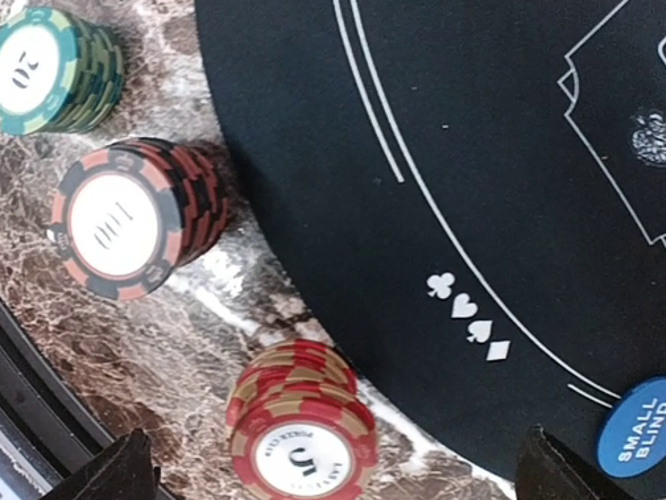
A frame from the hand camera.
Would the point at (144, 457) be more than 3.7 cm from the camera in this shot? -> Yes
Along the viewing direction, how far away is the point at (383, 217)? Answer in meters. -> 0.138 m
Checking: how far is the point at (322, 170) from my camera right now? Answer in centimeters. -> 13.6 cm
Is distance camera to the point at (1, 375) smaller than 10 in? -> Yes
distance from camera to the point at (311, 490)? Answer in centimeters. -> 11.6 cm
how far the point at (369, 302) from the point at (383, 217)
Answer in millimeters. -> 28 mm
